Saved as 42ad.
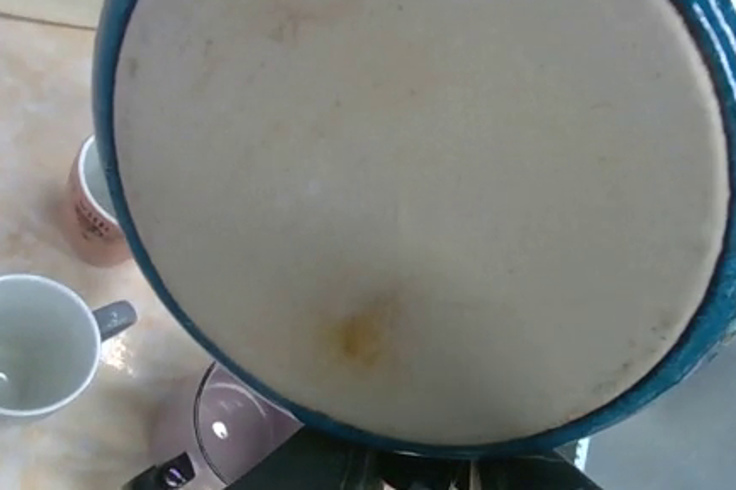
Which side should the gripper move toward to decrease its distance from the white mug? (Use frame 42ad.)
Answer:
left
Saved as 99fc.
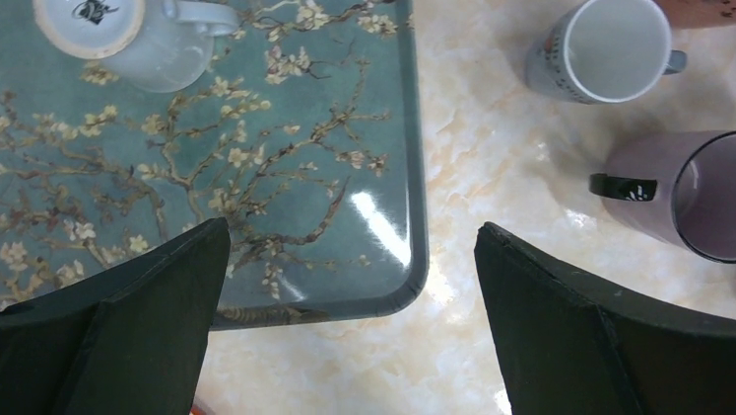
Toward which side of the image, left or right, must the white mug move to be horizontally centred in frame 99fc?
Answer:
right
